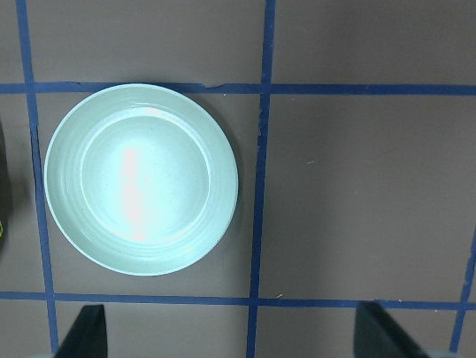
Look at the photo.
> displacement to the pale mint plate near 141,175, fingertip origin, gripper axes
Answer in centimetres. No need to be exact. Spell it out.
Left by eight centimetres, up by two centimetres, forward by twenty-eight centimetres.
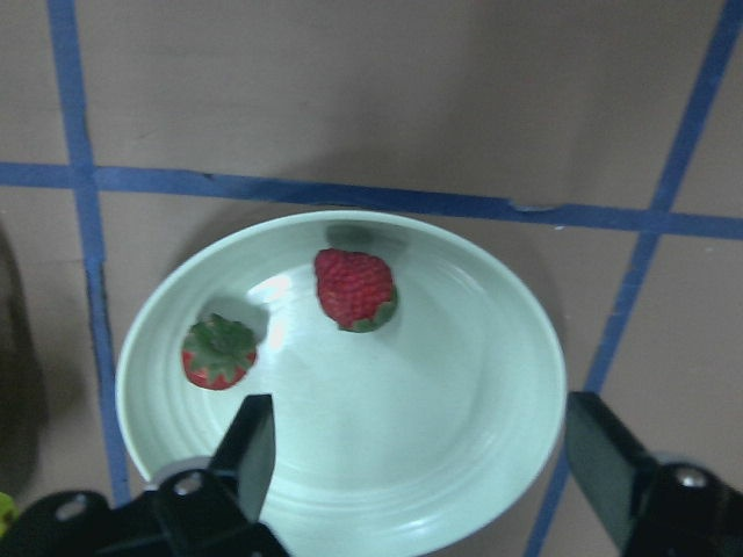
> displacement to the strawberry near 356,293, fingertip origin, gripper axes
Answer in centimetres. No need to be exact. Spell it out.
Left by two centimetres, up by two centimetres, forward by five centimetres.
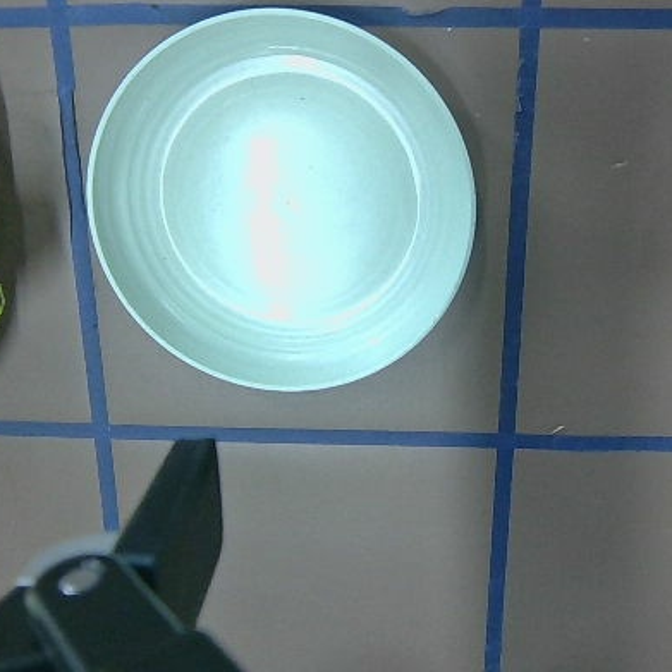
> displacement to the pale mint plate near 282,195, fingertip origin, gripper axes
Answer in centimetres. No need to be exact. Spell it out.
Left by eight centimetres, up by two centimetres, forward by twenty-seven centimetres.
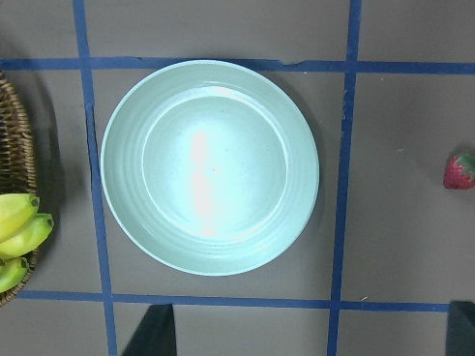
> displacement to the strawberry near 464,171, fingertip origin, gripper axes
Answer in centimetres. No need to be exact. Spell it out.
Right by fifteen centimetres, up by two centimetres, forward by twenty-five centimetres.
